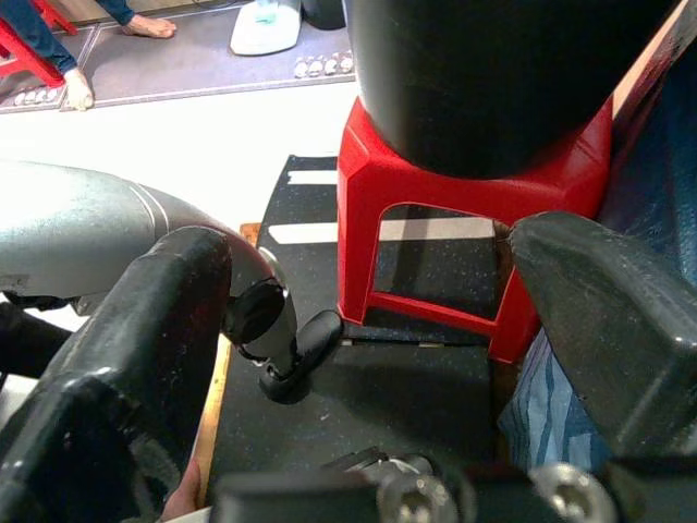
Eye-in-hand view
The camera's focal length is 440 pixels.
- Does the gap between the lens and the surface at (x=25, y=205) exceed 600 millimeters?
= no
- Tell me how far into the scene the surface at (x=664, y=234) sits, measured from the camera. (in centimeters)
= 28.0
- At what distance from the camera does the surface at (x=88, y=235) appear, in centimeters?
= 27.2
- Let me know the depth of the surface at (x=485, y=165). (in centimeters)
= 40.7
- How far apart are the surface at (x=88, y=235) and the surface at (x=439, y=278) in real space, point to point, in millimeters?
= 670
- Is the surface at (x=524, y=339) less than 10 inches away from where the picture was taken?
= no
